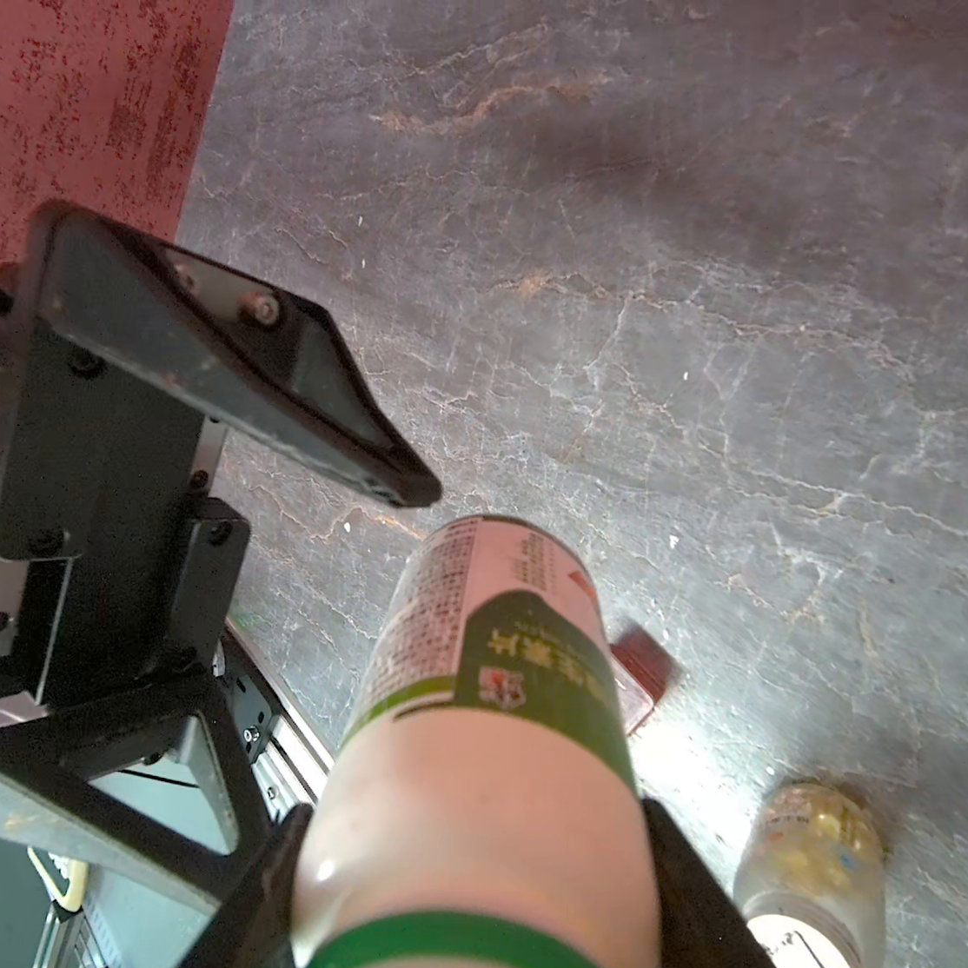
Estimate the left/right move needed to align the gripper with the white bottle at (474, 896).
-> Right by 2 mm.
What's the camera's distance to the white bottle at (474, 896)?
A) 35 mm B) 63 mm
-> B
